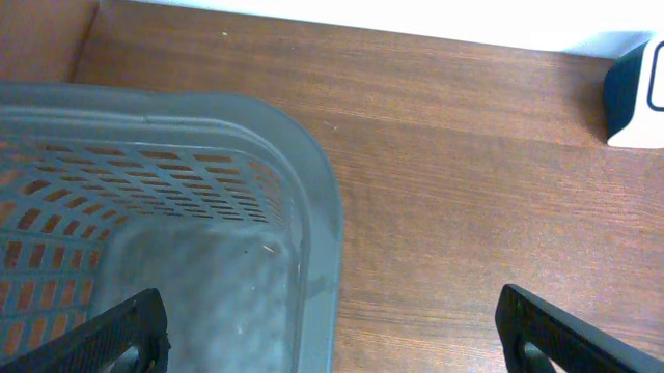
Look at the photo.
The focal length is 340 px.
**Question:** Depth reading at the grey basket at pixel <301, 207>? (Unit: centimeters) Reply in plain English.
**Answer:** Roughly 17 cm from the viewpoint.

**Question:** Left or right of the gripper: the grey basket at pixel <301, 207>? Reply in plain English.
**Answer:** Confirmed: left.

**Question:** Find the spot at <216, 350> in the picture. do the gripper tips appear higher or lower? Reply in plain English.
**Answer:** In the picture, the gripper tips appear higher than the spot at <216, 350>.

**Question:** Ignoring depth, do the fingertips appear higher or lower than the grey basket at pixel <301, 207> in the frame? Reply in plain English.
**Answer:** In the frame, the fingertips appear lower than the grey basket at pixel <301, 207>.

